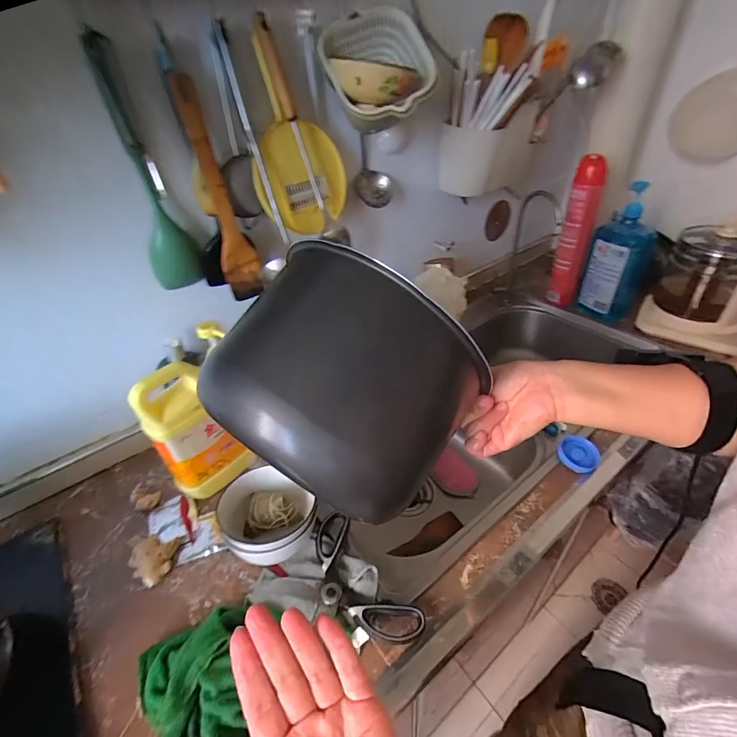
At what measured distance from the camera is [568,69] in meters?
0.756

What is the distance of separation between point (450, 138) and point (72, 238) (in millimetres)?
647

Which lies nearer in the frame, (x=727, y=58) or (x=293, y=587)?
(x=293, y=587)

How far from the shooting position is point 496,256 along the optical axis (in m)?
1.091

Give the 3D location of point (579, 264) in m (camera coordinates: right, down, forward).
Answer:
(0.508, -0.251, 0.909)

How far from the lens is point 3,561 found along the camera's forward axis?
0.536m

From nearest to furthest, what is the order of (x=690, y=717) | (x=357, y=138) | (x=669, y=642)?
(x=690, y=717) < (x=669, y=642) < (x=357, y=138)

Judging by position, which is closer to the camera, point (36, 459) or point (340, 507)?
point (340, 507)

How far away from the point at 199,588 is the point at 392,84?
0.711 m

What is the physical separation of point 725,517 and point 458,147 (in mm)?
717

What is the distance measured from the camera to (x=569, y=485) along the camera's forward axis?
0.571m

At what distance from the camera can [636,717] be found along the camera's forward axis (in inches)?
10.52

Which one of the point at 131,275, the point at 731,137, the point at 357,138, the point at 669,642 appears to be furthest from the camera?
the point at 731,137

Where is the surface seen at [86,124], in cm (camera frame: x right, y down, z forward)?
(-34.6, -29.9, 46.3)

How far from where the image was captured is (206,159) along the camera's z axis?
20.14 inches

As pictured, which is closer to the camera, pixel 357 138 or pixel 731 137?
pixel 357 138

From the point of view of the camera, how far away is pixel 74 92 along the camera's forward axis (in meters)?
0.440

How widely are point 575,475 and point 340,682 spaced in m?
0.486

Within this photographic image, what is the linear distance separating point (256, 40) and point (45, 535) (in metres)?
0.766

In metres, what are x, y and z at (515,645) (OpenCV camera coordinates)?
(0.407, 0.765, 1.045)

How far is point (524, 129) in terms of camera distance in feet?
2.442

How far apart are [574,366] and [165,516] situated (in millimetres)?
603

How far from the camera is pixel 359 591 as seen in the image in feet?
1.518
